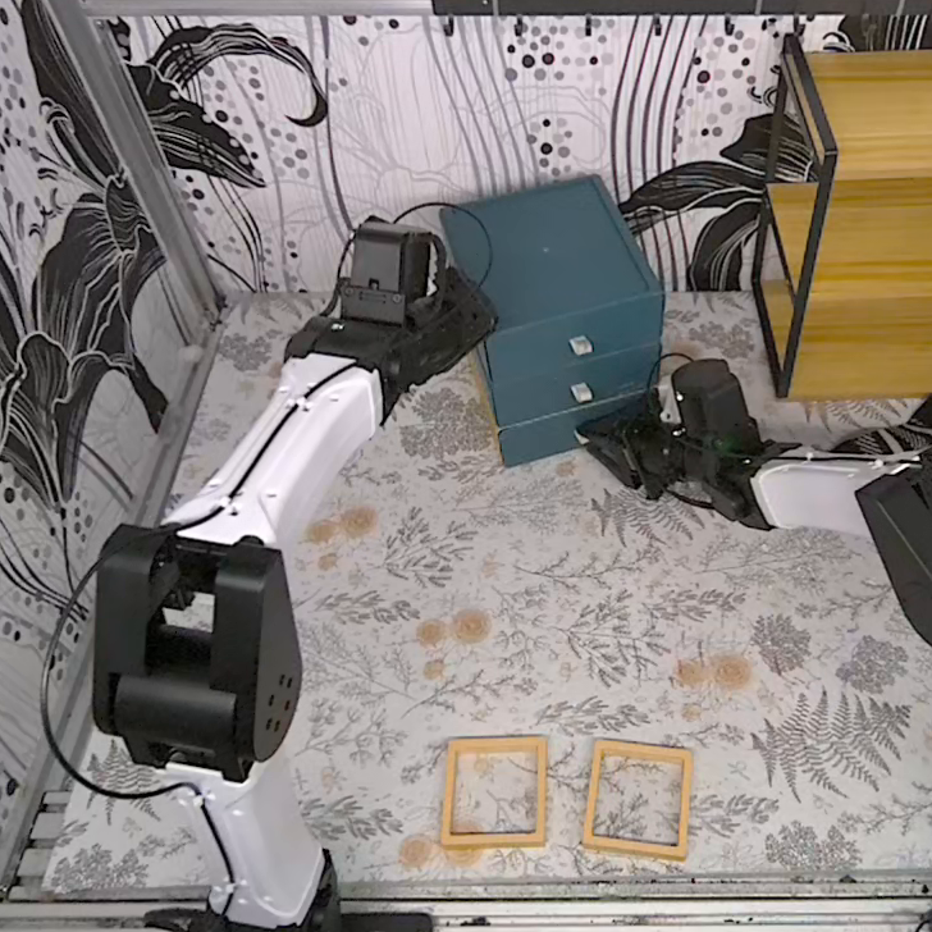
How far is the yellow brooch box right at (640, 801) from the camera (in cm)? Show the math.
Endpoints: (588, 801), (693, 801)
True size ≈ 9.3 cm
Size in pixels = 693 - 588 = 105 px
Focal length ≈ 940 px
Depth = focal length × true size / size in pixels = 940 × 9.3 / 105 = 83.3 cm
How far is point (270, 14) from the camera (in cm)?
97.9
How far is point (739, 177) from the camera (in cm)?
113.8
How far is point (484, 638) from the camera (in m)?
0.937
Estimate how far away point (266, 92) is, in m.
1.040
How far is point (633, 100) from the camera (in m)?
1.063
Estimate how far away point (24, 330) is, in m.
0.891
